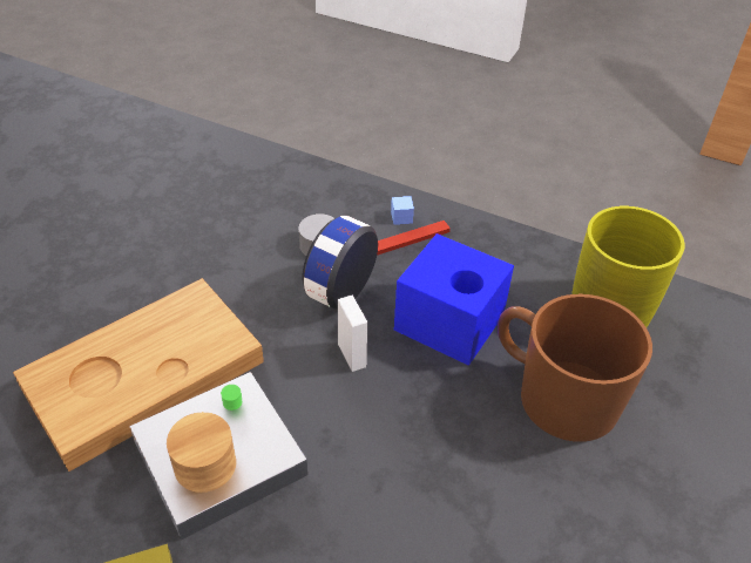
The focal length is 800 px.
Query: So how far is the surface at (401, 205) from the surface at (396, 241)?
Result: ~1.7 in
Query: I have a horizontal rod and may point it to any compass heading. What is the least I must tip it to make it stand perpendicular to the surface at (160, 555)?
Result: ~90°
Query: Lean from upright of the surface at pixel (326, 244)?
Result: ~62°
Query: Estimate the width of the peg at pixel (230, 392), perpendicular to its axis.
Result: ~0.7 in
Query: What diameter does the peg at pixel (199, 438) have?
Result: ~1.9 in
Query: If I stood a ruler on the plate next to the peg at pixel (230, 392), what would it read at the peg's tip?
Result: ~0.5 in
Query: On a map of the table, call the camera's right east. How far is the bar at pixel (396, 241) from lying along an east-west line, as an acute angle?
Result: ~26°
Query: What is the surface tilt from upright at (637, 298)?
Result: ~1°
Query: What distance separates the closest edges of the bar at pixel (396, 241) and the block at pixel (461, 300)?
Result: ~2.3 in
